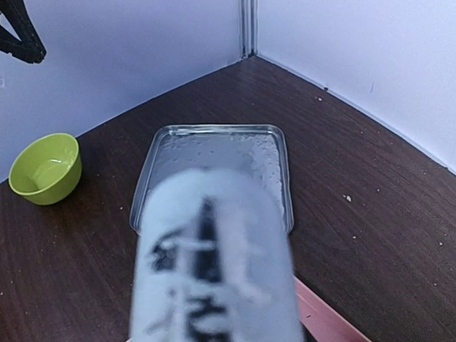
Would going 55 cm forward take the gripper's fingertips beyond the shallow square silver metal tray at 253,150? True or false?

True

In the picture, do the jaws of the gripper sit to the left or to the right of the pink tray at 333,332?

left

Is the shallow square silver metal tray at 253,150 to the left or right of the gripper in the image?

right

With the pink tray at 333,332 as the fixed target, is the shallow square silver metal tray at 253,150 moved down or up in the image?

down

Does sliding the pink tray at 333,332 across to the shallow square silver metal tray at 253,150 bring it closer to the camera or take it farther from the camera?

farther

